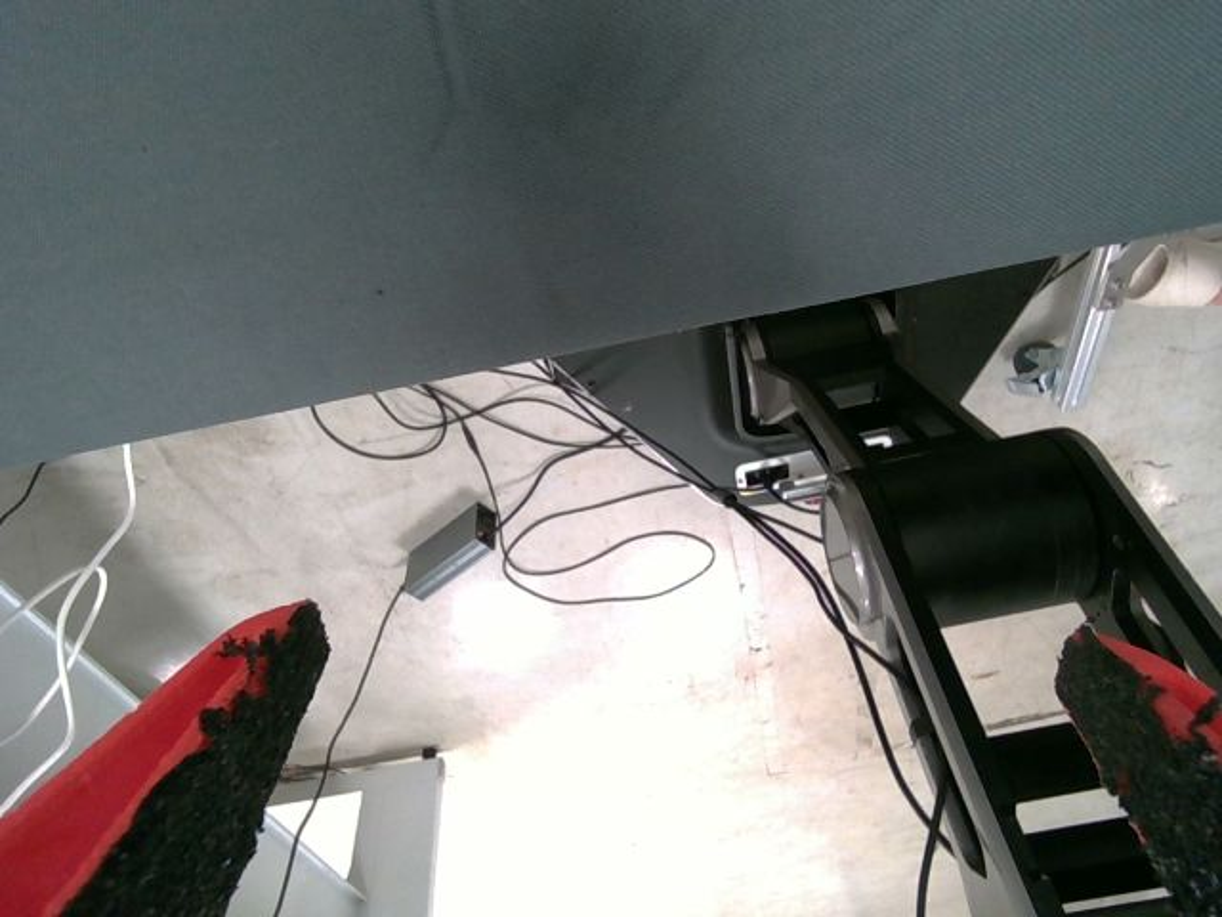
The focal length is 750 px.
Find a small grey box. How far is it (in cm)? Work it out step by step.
Position in the image: (447, 553)
Endpoints: (406, 583), (495, 518)
Size in the image = sqrt((495 - 406)**2 + (583 - 518)**2) = 110 px
Real size ~ 21.4 cm
Distance = focal length * real size / size in the image = 750 * 21.4 / 110 = 145.9 cm
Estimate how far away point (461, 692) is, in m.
1.732
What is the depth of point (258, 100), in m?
0.153
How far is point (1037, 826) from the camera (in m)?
0.384
